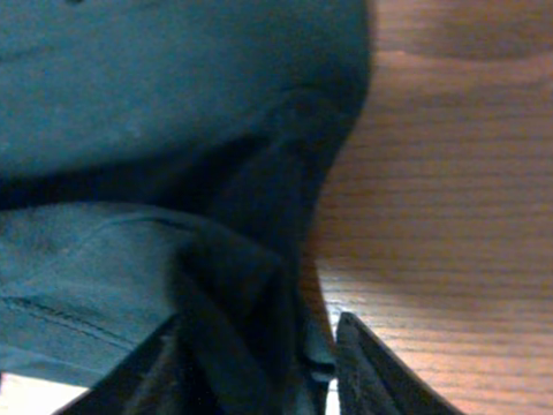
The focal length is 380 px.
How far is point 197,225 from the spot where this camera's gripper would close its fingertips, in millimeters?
36

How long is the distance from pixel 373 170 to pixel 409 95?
24 mm

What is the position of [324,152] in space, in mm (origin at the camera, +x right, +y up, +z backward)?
(14, 17, -114)

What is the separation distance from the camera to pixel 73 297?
11.6 centimetres

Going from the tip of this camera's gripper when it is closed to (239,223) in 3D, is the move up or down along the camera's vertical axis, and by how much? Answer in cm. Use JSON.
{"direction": "up", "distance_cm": 3.0}

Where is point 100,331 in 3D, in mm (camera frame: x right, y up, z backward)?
(-57, -40, -118)

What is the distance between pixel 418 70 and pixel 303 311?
3.17 inches

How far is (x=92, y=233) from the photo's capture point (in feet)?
0.36

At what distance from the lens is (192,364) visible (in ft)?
0.22

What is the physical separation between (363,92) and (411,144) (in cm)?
2.1

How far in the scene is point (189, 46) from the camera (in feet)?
0.37

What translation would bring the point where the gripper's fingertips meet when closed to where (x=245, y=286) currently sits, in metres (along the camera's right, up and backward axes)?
(-0.005, 0.013, -0.008)

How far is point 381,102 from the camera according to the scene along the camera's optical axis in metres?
0.11

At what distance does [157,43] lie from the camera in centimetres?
11.5

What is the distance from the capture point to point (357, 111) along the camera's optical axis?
11.4 cm

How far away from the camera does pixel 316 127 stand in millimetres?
112

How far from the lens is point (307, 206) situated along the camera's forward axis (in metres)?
0.12

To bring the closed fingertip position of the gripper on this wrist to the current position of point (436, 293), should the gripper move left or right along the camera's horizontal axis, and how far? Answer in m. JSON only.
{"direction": "right", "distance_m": 0.053}

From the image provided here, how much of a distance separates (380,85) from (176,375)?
0.314 feet

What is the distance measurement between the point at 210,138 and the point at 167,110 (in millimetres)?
17

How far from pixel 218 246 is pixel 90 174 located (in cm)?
5.5

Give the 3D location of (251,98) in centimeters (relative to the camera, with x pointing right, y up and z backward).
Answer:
(-0.8, 3.3, -11.4)
